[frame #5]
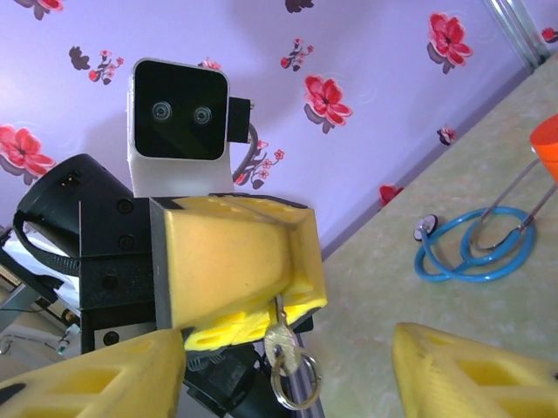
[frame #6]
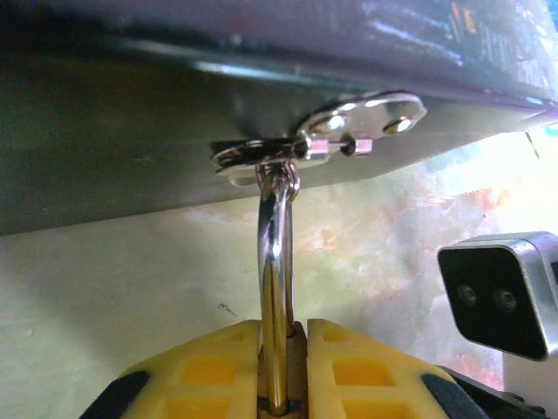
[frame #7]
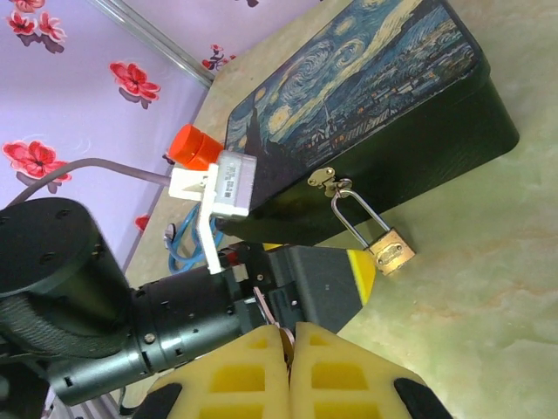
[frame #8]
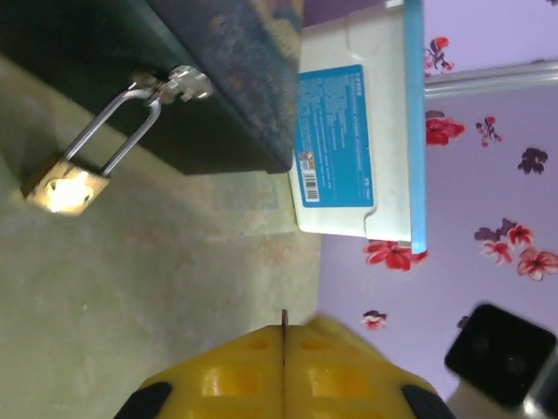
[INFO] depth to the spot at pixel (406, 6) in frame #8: 37.1 centimeters
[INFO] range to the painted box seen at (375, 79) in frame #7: 24.4 centimeters
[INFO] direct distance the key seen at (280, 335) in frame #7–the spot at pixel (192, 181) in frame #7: 17.4 centimeters
